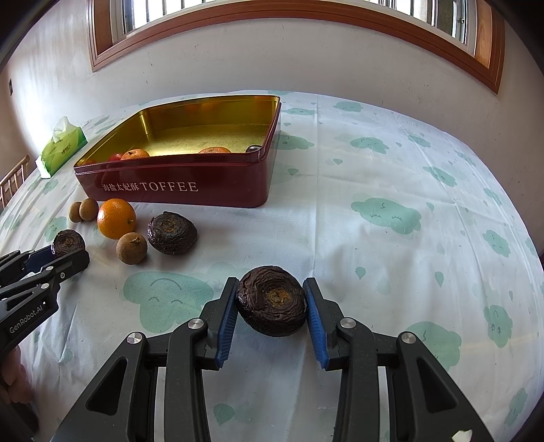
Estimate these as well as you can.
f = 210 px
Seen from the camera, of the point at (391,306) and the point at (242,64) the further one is the point at (242,64).
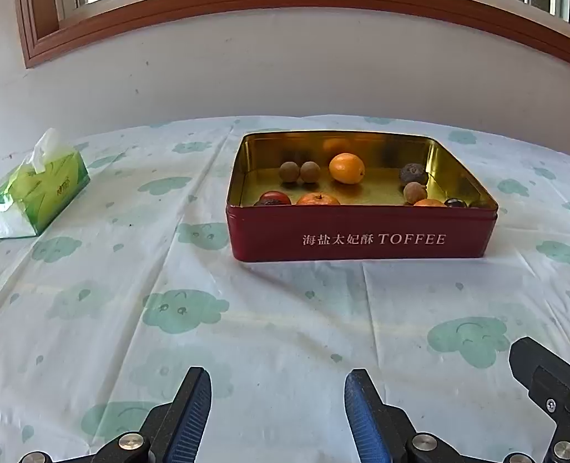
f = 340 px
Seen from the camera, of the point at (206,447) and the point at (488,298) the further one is the point at (488,298).
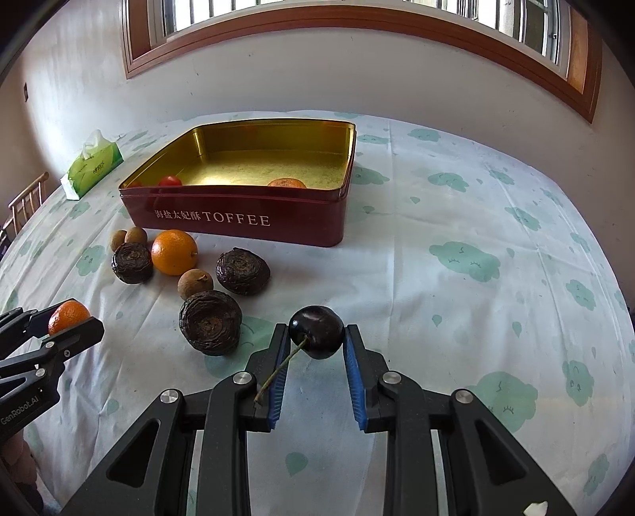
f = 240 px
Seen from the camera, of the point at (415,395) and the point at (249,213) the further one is the point at (249,213).
